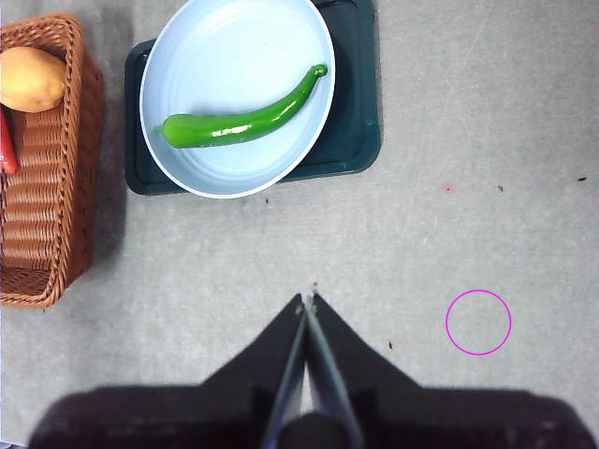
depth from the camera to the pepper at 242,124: Approximately 36.7 cm
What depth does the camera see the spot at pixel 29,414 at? Approximately 48.1 cm
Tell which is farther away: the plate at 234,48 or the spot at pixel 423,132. The plate at 234,48
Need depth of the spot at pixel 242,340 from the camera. Approximately 38.9 cm
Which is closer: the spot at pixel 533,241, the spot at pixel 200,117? The spot at pixel 533,241
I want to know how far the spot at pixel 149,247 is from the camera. Approximately 43.6 cm
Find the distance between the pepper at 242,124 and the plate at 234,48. Approximately 9.0 cm
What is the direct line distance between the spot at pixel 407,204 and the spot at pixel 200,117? Approximately 19.8 cm
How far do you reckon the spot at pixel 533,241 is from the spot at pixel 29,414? Approximately 55.2 cm
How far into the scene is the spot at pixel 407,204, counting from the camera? Approximately 34.4 cm
